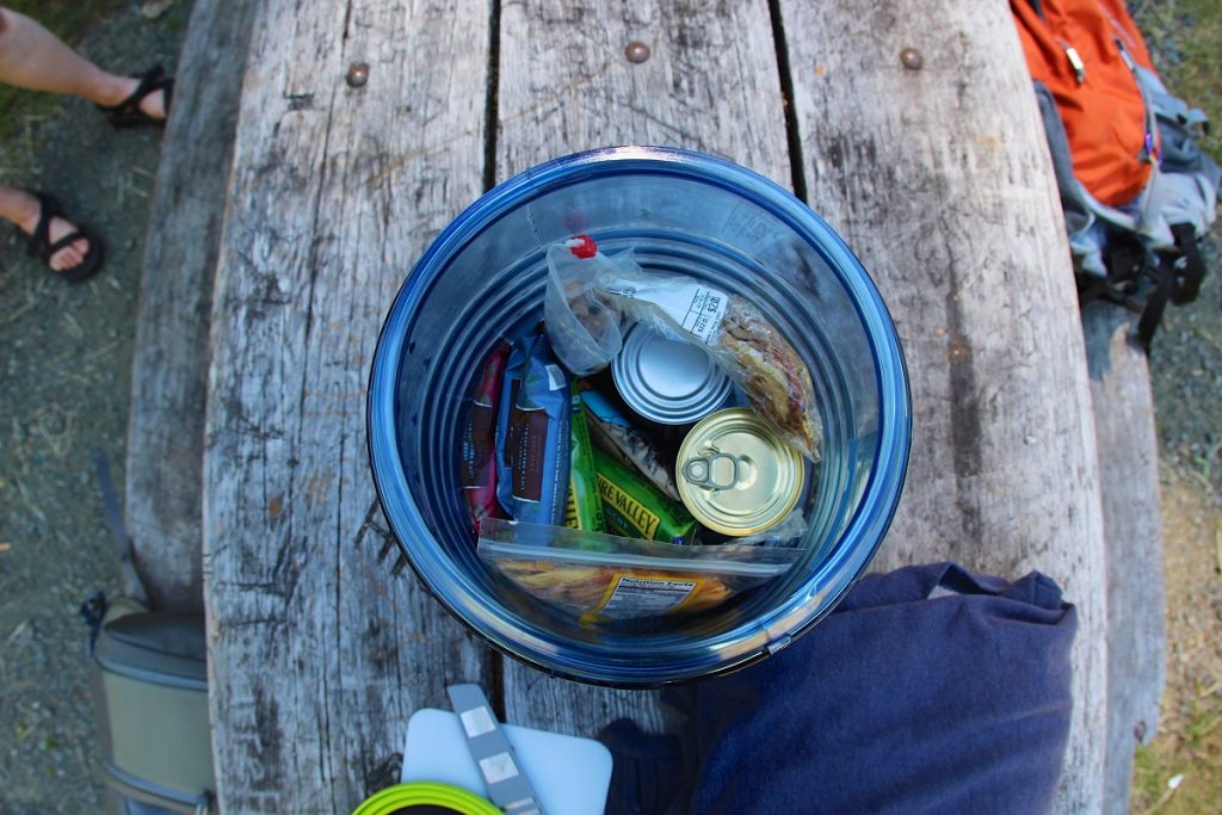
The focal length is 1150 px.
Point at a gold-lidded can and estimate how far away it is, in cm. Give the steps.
Location: (739, 473)
Edge pixels: (687, 436), (788, 511)
Apparent size = sqrt((788 - 687)**2 + (511 - 436)**2) = 126 px
Actual size ~ 7.0 cm
Depth = focal length * actual size / apparent size = 1150 * 7.0 / 126 = 63.9 cm
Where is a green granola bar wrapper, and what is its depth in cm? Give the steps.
Location: (581, 475)
Edge pixels: (576, 393), (586, 530)
Apparent size = sqrt((586 - 576)**2 + (530 - 393)**2) = 137 px
Actual size ~ 8.0 cm
Depth = focal length * actual size / apparent size = 1150 * 8.0 / 137 = 67.2 cm
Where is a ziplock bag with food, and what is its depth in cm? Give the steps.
Location: (624, 569)
Edge pixels: (480, 557), (788, 569)
Apparent size = sqrt((788 - 480)**2 + (569 - 557)**2) = 308 px
Actual size ~ 15.5 cm
Depth = focal length * actual size / apparent size = 1150 * 15.5 / 308 = 57.9 cm
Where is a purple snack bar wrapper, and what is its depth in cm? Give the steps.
Location: (532, 434)
Edge pixels: (532, 334), (532, 522)
Apparent size = 522 - 334 = 188 px
Actual size ~ 10.6 cm
Depth = focal length * actual size / apparent size = 1150 * 10.6 / 188 = 64.8 cm
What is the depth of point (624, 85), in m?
0.772
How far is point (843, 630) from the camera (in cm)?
67.5
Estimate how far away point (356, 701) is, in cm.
71.2
